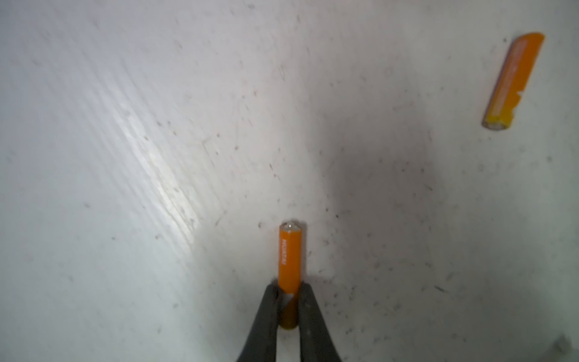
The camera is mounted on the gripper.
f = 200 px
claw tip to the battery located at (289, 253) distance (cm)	2.0
